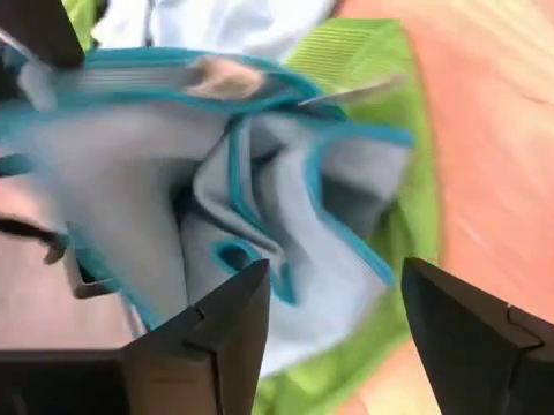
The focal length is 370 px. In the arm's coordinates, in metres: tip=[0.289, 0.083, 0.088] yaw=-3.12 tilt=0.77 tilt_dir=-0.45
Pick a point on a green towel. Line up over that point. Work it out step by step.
Green towel: at (356, 51)
Where the gripper would land: (450, 243)
Error right in the picture ≈ -0.048 m
Error up in the picture ≈ 0.102 m
Picture right, in the arm's axes = (cos(yaw), sin(yaw)) = (cos(-3.12), sin(-3.12)) = (-1.000, -0.022)
Picture up, in the arm's axes = (-sin(yaw), cos(yaw)) = (0.022, -1.000)
Move = error right * picture right + error up * picture up = -0.048 * (-1.000, -0.022) + 0.102 * (0.022, -1.000) = (0.050, -0.101) m
Goal = tip + move = (0.289, 0.083) + (0.050, -0.101) = (0.339, -0.018) m
Length of the move = sqrt(0.050^2 + (-0.101)^2) = 0.113 m
Lined up before the move (within 0.02 m)? 0.113 >= 0.02, so no
